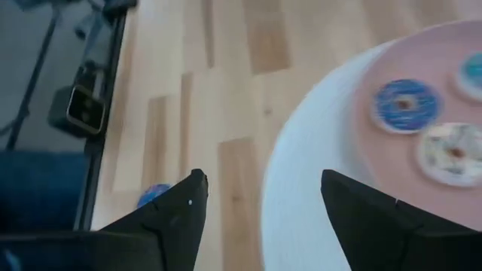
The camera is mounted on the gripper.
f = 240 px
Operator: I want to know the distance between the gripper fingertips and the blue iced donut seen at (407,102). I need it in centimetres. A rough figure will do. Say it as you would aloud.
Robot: seventeen centimetres
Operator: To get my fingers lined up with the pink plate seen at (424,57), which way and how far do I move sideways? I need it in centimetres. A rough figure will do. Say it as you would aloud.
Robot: sixteen centimetres to the right
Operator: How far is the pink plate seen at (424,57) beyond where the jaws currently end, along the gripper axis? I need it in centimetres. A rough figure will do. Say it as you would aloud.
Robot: fourteen centimetres
